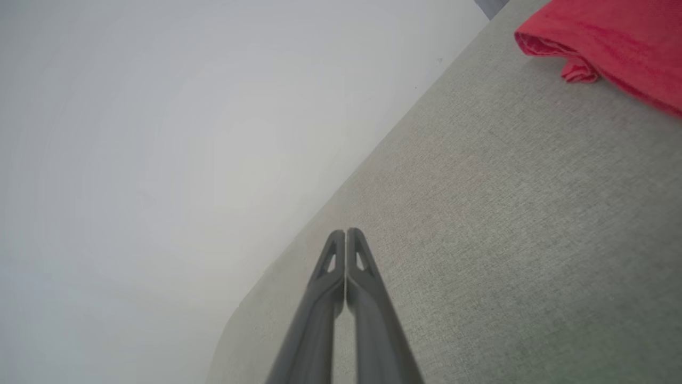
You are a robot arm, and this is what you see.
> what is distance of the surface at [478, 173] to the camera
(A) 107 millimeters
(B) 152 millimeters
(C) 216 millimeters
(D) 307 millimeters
C
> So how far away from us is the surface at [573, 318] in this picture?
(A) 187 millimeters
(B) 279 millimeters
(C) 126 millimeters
C
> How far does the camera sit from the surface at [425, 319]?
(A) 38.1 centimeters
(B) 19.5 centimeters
B
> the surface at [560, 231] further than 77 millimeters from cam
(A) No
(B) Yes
B
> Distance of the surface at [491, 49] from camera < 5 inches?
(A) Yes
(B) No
B
